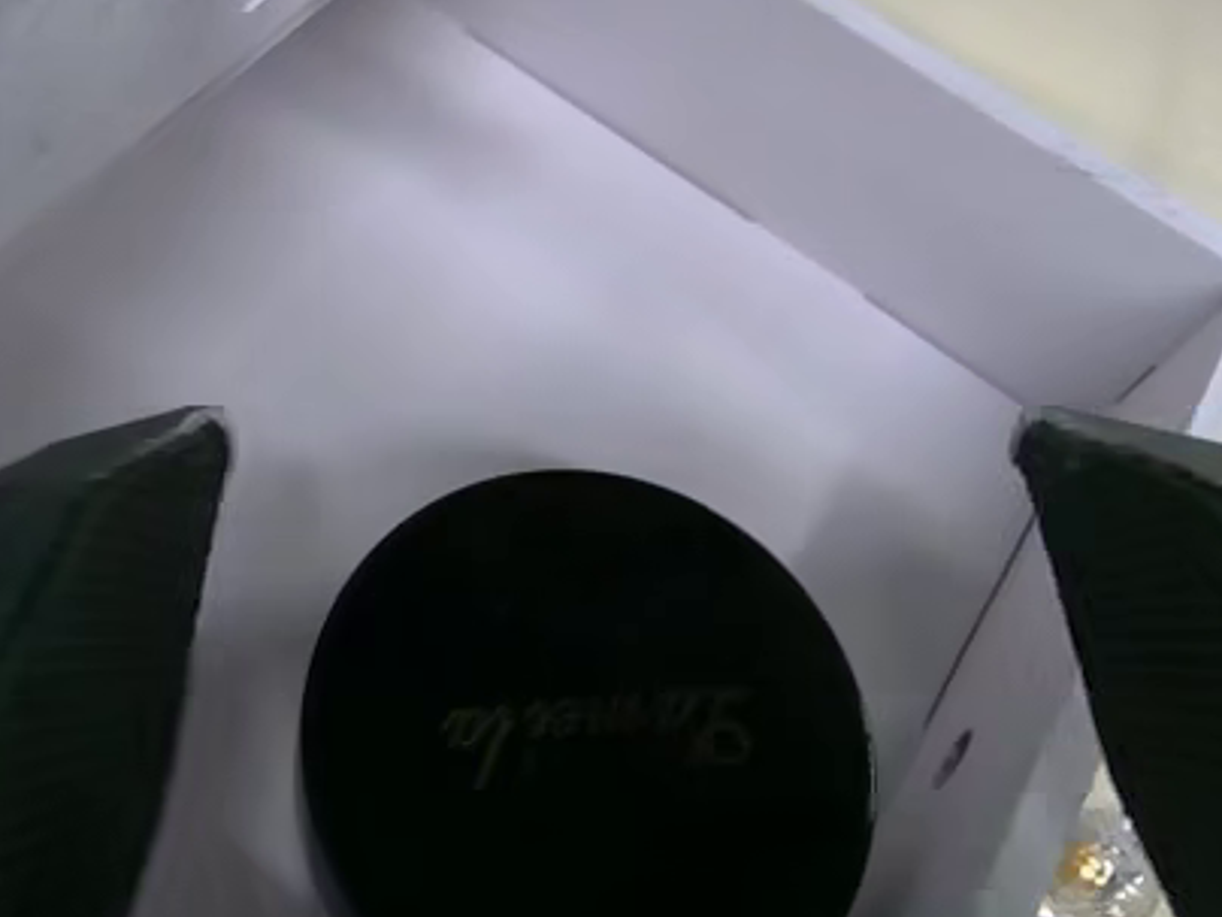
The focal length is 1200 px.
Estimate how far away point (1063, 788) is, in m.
0.096
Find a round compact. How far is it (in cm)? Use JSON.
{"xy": [585, 742], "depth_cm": 9.4}
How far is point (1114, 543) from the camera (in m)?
0.083
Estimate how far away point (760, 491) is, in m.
0.164
